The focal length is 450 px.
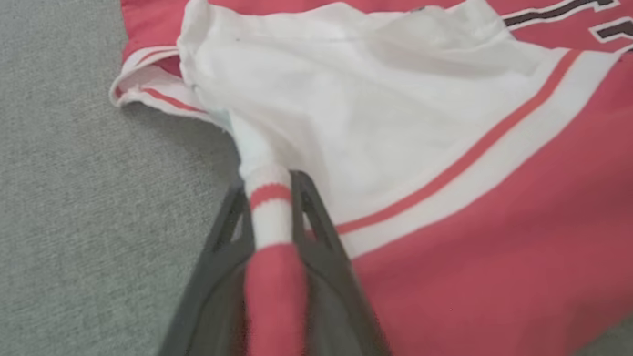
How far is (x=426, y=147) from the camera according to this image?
0.141 m

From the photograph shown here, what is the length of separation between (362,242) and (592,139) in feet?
0.245

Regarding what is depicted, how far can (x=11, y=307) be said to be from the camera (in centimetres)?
13.1

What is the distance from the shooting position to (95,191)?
150 millimetres

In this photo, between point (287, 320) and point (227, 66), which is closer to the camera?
point (287, 320)

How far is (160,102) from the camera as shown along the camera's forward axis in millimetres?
158

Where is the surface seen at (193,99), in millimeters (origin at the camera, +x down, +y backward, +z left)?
(-28, -155, 44)

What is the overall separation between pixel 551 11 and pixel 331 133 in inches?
4.25

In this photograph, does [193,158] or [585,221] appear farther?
[193,158]

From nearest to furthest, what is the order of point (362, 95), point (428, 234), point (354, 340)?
point (354, 340), point (428, 234), point (362, 95)

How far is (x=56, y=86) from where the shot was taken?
17.7 centimetres

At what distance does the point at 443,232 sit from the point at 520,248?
22 millimetres

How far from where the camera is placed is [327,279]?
0.076 meters

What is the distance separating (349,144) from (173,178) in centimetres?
6.2

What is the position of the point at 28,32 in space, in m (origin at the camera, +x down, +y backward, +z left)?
(-0.072, -0.200, 0.142)

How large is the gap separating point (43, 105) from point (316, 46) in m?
0.115

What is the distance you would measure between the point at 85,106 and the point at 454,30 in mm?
146

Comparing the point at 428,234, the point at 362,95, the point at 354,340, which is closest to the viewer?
the point at 354,340

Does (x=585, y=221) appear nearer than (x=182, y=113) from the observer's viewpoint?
Yes

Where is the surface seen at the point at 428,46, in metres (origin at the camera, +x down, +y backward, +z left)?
(-0.047, -0.161, -0.040)

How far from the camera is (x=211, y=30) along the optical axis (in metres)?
0.165

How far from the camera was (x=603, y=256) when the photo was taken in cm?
12.9

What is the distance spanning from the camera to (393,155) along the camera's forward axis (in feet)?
0.456
